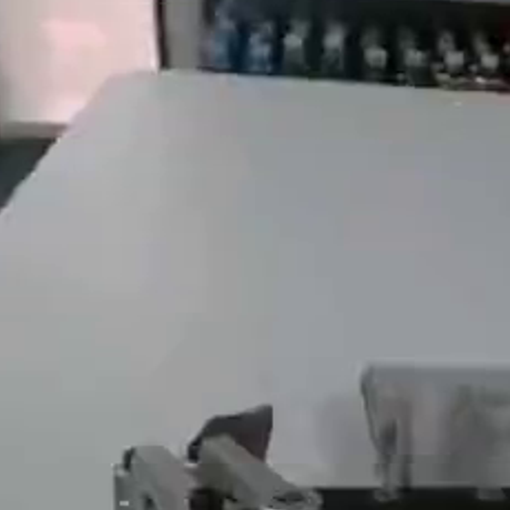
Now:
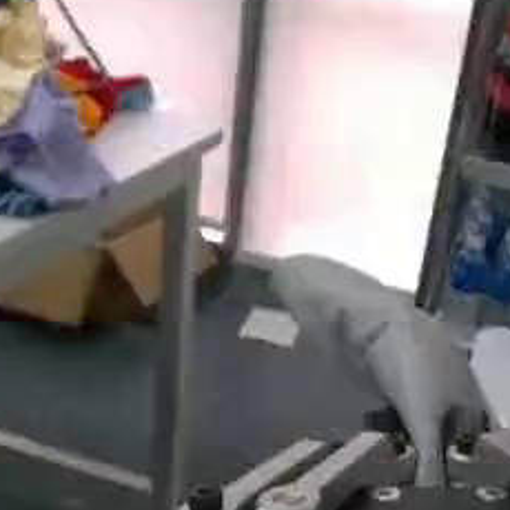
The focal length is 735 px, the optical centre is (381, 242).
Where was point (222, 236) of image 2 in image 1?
out of view
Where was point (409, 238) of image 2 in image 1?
hidden
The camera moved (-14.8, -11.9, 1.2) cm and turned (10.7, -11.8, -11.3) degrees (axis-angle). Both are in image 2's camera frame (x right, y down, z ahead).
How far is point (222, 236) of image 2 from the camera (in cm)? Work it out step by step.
Match in image 1: out of view, so can't triangulate
Estimated depth ≈ 222.1 cm
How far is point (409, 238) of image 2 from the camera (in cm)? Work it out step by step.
Match in image 1: hidden, so can't triangulate
Estimated depth ≈ 209.8 cm
